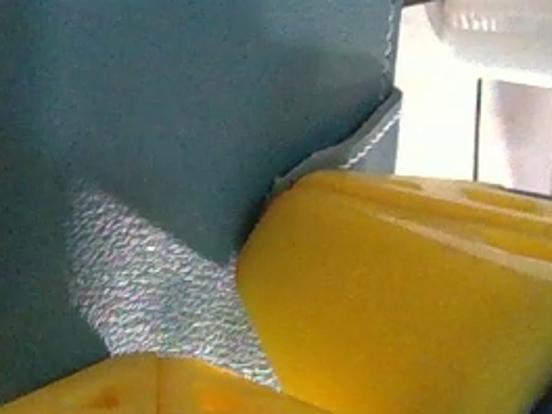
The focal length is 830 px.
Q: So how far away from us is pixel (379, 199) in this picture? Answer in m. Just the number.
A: 0.106
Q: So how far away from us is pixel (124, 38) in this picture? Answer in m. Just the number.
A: 0.083
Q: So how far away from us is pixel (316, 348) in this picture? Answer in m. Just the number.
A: 0.096
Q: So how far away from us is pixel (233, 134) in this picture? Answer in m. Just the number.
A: 0.100
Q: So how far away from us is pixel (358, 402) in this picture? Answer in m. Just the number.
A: 0.091
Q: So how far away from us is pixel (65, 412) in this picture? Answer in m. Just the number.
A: 0.077
